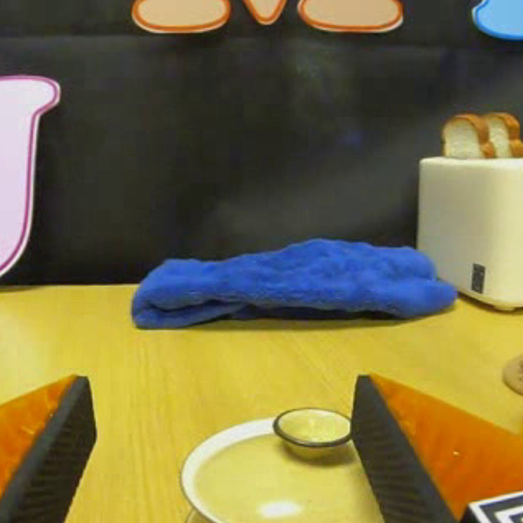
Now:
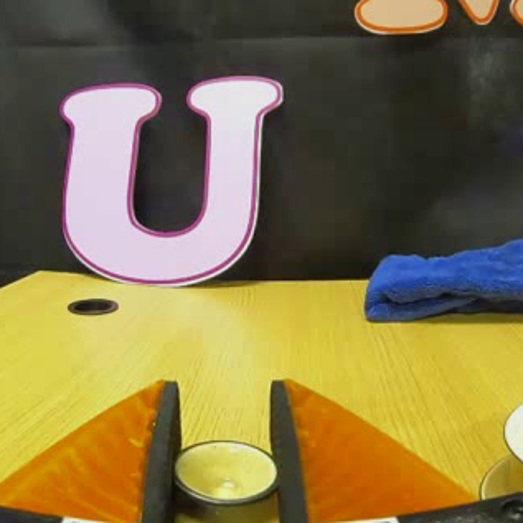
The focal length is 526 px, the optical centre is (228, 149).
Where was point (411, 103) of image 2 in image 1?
[190, 103]
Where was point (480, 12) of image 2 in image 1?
[265, 11]
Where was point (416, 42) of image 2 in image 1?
[198, 41]
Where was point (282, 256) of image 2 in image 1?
[63, 260]
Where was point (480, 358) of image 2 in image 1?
[242, 366]
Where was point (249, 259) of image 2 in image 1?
[27, 264]
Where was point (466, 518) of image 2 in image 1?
on the gripper
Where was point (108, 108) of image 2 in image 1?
out of view
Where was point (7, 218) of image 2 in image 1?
out of view
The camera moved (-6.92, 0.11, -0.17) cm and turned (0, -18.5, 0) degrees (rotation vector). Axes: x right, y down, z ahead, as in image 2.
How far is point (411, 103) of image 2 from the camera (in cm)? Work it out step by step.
Same point in image 1: (190, 103)
Lens distortion: too large to triangulate
Estimated depth ≈ 62.9 cm
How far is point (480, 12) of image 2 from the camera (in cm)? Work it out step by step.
Same point in image 1: (265, 11)
Lens distortion: too large to triangulate
Estimated depth ≈ 59.6 cm
